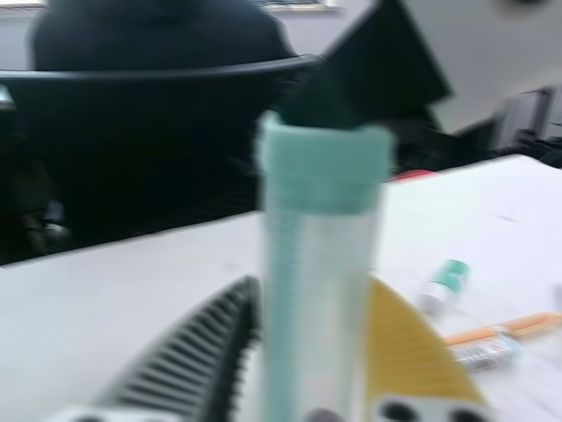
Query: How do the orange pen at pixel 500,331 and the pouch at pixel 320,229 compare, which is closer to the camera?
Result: The pouch
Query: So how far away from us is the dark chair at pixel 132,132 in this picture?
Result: Roughly 606 millimetres
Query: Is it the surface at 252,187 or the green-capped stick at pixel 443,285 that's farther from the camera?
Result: The surface at 252,187
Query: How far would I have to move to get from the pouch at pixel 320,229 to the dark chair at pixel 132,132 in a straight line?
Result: Roughly 571 millimetres
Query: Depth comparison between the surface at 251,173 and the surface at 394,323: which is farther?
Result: The surface at 251,173
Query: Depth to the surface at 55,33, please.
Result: Roughly 619 millimetres
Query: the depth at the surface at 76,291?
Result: Roughly 427 millimetres
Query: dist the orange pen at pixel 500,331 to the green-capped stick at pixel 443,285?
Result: Roughly 66 millimetres
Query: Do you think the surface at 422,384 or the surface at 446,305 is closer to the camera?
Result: The surface at 422,384
